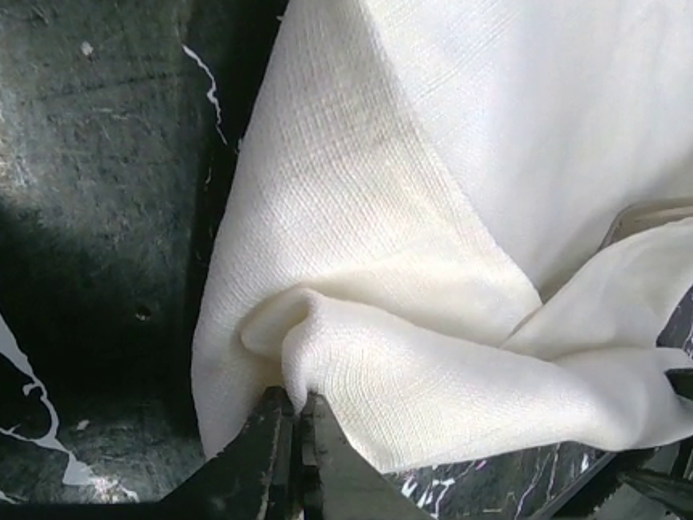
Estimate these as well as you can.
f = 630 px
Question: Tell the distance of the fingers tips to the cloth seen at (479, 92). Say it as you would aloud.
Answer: four inches

